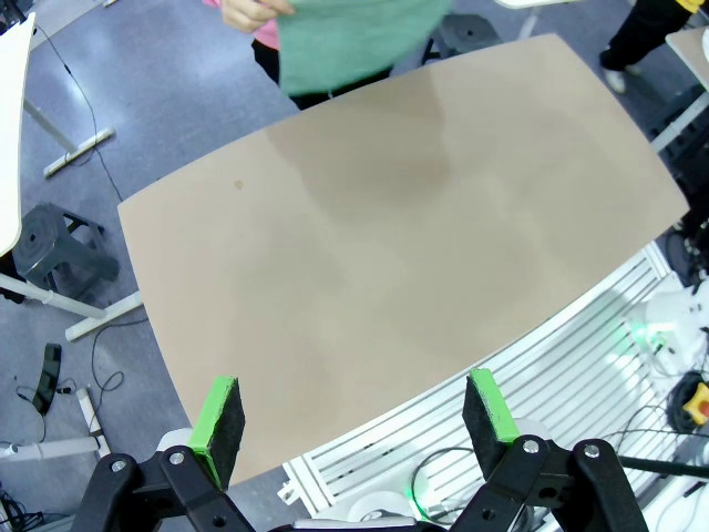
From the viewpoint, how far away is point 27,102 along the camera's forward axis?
4.207ft

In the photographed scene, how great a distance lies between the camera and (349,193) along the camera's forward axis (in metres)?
0.74

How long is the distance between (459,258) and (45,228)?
1507 millimetres

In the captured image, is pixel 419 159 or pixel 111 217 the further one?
pixel 111 217

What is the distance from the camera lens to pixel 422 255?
70.9 centimetres

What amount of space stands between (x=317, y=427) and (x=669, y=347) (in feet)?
2.68

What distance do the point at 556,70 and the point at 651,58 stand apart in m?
2.29

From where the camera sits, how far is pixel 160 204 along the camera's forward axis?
742 mm

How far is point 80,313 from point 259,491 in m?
1.01

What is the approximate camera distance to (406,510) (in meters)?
0.64

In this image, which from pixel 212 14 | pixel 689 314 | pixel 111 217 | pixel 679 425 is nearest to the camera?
pixel 689 314

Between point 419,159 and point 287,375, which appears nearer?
point 287,375

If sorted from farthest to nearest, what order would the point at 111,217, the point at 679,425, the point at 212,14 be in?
the point at 212,14 → the point at 111,217 → the point at 679,425

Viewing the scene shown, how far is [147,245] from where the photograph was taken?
0.72 metres

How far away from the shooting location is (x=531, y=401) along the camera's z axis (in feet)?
2.51

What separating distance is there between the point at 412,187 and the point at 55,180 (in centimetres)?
207.5

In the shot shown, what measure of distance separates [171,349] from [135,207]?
1.012 feet

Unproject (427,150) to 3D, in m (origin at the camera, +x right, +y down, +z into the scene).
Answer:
(0.146, -0.247, 0.768)

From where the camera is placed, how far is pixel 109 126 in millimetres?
1847

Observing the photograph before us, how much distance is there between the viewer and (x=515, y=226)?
723 mm

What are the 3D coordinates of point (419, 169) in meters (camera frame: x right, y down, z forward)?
(0.128, -0.204, 0.756)

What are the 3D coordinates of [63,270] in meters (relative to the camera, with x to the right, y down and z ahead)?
(-1.401, -0.017, 1.595)

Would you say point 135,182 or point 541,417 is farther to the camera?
point 135,182
